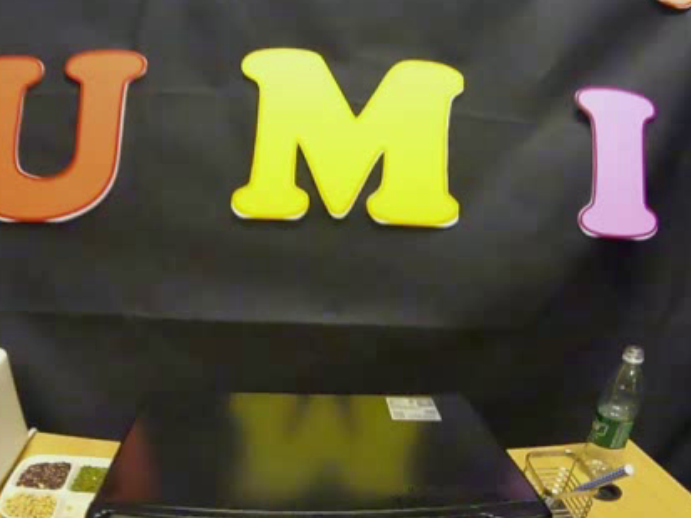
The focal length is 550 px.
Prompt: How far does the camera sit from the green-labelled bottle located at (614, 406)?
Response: 583 mm.

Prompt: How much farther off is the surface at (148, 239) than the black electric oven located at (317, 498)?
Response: 391 mm.

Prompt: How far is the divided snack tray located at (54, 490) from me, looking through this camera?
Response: 484 mm.

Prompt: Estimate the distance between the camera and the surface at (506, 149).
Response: 762 mm.

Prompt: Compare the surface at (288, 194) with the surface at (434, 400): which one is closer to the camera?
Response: The surface at (434, 400).

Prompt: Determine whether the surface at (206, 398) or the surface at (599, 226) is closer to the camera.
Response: The surface at (206, 398).

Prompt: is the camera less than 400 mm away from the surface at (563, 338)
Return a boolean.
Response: False

